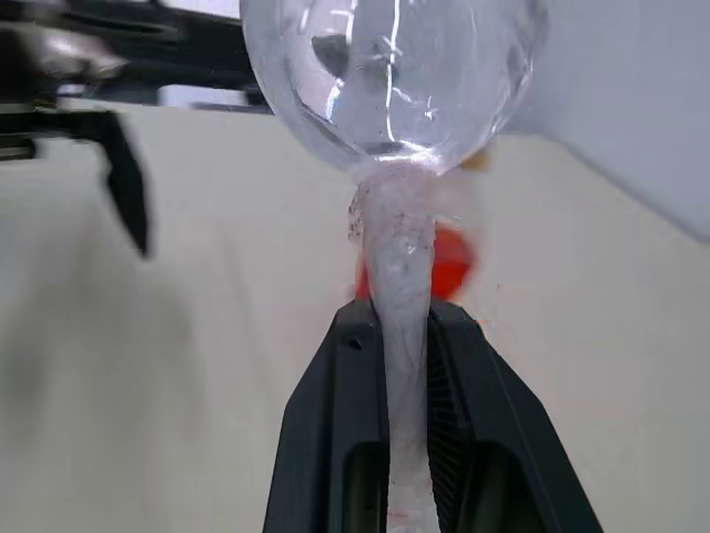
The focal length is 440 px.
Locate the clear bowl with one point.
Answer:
[388,78]

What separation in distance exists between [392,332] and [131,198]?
0.17 meters

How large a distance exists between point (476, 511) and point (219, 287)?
27.3 centimetres

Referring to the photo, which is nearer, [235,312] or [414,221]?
[414,221]

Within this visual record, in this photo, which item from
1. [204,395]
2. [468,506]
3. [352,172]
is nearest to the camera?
[468,506]

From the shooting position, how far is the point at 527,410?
0.212 feet

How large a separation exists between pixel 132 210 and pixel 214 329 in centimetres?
10.2

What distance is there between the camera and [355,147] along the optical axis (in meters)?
0.12

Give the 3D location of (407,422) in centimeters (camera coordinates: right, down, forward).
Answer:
(1.0, 2.8, 8.0)

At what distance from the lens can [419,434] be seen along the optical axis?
80 mm

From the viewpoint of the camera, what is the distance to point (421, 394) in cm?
8.0

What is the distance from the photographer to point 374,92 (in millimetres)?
117

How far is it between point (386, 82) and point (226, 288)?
227 mm

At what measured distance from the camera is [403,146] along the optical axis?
0.12 metres

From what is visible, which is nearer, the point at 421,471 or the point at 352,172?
the point at 421,471

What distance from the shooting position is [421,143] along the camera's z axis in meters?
0.12

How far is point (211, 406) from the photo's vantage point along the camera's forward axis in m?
0.24

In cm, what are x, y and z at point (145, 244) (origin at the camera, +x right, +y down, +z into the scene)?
(-9.9, -1.1, 20.9)
